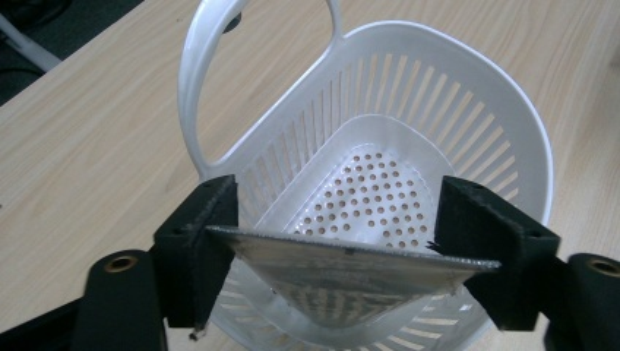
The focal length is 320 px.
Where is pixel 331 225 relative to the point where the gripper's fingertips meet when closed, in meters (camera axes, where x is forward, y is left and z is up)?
(0.101, -0.005, -0.026)

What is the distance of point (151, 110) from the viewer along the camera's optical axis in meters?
0.268

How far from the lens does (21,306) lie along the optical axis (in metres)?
0.203

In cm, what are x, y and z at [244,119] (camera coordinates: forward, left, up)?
(26.1, 5.4, 4.7)

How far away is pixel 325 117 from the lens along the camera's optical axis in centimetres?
18.7

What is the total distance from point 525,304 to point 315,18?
0.999 feet

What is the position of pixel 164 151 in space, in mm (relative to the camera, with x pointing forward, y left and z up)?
(250, 115, 19)

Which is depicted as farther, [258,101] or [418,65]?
[258,101]

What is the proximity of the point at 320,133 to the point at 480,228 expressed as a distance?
128mm

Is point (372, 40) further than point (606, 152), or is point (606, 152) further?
point (606, 152)

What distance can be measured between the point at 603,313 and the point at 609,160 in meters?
0.255

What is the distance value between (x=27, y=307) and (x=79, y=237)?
4.9cm

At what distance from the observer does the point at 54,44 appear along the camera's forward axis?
124.9 centimetres

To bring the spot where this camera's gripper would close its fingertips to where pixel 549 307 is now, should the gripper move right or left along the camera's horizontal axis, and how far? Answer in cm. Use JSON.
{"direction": "right", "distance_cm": 4.0}

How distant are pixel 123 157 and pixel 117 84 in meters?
0.080

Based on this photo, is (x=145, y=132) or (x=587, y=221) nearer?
(x=587, y=221)

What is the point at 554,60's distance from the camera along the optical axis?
0.276 m

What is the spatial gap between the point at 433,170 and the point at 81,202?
0.837ft

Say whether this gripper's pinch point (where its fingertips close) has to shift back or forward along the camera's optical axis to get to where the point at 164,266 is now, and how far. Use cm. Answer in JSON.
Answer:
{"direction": "back", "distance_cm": 4.6}

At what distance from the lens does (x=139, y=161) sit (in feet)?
0.807

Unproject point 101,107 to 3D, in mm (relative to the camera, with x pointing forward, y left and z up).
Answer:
(271, 179, 59)

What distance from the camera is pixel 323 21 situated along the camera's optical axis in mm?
306

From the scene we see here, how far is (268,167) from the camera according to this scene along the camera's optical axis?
163 millimetres

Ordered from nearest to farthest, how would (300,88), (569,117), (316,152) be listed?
(300,88) < (316,152) < (569,117)

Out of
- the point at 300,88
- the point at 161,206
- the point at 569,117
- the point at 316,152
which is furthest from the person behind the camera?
the point at 569,117

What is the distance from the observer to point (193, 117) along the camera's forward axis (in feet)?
0.323

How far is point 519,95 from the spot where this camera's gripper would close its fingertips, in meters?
0.094
